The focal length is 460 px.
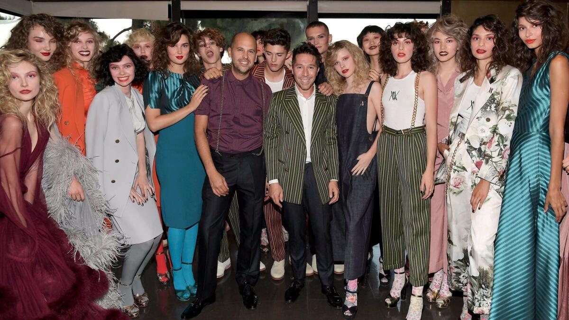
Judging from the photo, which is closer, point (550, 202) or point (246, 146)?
point (550, 202)

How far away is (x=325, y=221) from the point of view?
3156 millimetres

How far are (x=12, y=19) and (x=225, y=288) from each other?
16.5ft

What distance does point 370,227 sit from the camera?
322 centimetres

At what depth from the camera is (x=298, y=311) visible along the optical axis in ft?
10.4

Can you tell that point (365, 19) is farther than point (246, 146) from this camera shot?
Yes

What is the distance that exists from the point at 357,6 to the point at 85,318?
5781 millimetres

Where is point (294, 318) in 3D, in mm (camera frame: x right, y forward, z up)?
(67, 3070, -1050)

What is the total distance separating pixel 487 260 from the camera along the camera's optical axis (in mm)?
2672

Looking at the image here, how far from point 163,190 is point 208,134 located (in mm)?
529

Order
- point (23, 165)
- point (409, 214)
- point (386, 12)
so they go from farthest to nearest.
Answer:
point (386, 12), point (409, 214), point (23, 165)

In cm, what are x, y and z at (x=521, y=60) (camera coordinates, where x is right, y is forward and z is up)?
(135, 265, 56)

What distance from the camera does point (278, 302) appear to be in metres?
3.32

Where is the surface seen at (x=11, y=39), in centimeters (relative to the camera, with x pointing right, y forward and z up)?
(-177, 301, 78)

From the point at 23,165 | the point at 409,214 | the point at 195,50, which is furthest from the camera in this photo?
the point at 195,50

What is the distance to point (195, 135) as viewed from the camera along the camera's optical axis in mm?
3016

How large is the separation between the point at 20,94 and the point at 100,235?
92 centimetres

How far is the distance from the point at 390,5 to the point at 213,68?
182 inches

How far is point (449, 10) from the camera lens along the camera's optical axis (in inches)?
271

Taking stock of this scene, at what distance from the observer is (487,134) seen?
8.68 ft

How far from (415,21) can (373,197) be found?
1.19m

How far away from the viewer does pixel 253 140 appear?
308 cm
